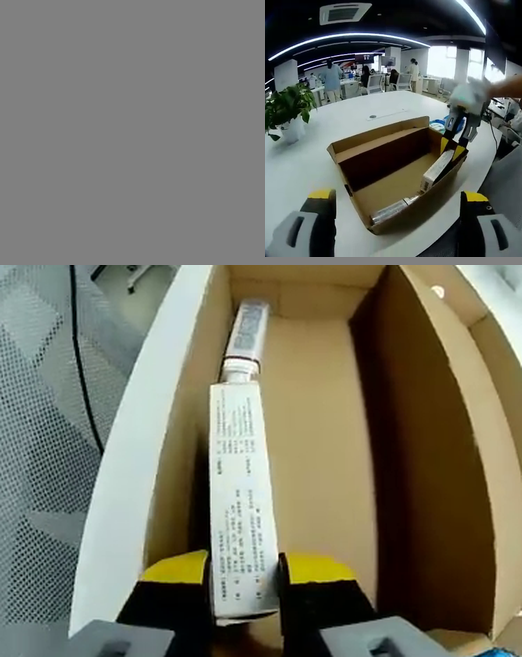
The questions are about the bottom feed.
Quick check: width of the long white carton near column 245, row 513? Use centimetres. A rough figure will do. Number only.
3
What distance separates the tube near column 247, row 338 from the camera? Use centimetres. A rough figure will do. Number only.
23
